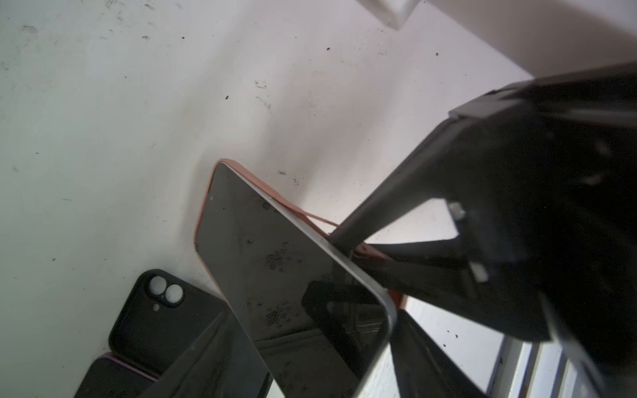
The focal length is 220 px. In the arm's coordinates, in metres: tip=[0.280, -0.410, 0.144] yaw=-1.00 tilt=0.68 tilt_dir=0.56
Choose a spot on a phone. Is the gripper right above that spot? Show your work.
Phone: pixel (315, 312)
Spot straight below the gripper: (312, 320)
Gap right in the picture ≈ 0.002 m
Gap up in the picture ≈ 0.003 m
Picture right, in the arm's axes = (cos(yaw), sin(yaw)) = (cos(-1.00), sin(-1.00)) = (0.540, -0.841)
Picture up, in the arm's axes = (-sin(yaw), cos(yaw)) = (0.841, 0.540)
Move = gap right · picture right + gap up · picture up = 0.002 · (0.540, -0.841) + 0.003 · (0.841, 0.540) = (0.004, 0.000) m
Target = tip + move = (0.280, -0.410) + (0.004, 0.000) = (0.284, -0.410) m
Distance to move = √(0.004² + 0.000²) = 0.004 m
Lined up (within 0.02 m)? 0.004 < 0.02, so yes
